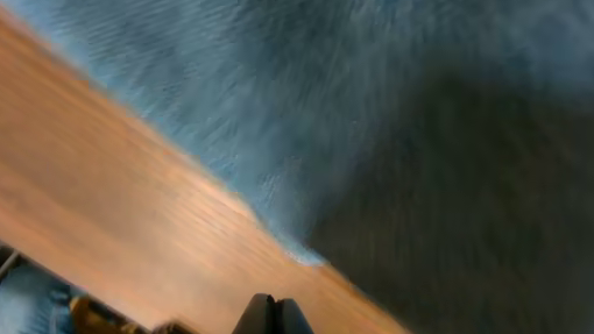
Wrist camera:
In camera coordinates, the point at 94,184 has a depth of 18.8 cm.
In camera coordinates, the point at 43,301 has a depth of 65.1 cm.
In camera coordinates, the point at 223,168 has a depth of 15.8 cm.
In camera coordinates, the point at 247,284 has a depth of 20.5 cm.
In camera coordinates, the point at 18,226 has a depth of 20.6 cm.
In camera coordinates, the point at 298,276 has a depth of 19.2 cm.
